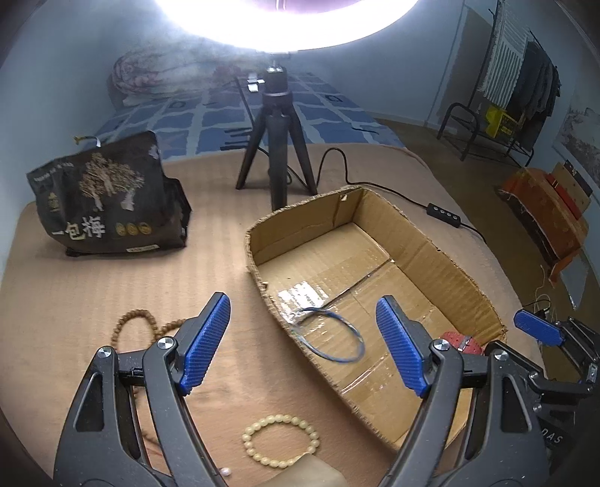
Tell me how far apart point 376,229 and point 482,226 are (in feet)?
3.304

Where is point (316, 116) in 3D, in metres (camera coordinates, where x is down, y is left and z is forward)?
(-0.351, -0.045, 0.609)

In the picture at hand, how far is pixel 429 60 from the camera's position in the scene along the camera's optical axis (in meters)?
1.180

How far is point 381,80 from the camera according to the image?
1.323 metres

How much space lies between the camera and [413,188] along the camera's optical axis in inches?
15.78

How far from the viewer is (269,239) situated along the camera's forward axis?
23.8 cm

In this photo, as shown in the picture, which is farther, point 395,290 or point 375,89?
point 375,89

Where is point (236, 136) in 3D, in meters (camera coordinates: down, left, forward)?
(-0.230, 0.147, 0.480)

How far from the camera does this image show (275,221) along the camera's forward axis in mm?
228

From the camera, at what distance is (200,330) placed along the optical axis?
81 millimetres

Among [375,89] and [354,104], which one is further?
[375,89]

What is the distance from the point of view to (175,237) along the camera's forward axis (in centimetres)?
24.3

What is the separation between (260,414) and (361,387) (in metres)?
0.094

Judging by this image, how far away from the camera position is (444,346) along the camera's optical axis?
0.222 feet

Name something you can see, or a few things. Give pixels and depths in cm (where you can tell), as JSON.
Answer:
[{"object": "red fabric watch", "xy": [458, 342]}, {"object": "cream bead bracelet", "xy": [279, 438]}, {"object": "brown bead necklace", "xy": [135, 326]}, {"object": "thin blue bangle", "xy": [332, 335]}, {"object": "black tripod", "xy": [278, 149], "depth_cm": 22.9}, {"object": "black snack bag", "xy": [106, 202], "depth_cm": 19.0}]

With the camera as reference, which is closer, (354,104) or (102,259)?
(102,259)

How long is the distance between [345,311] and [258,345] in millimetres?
94

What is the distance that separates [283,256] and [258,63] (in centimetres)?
87.2
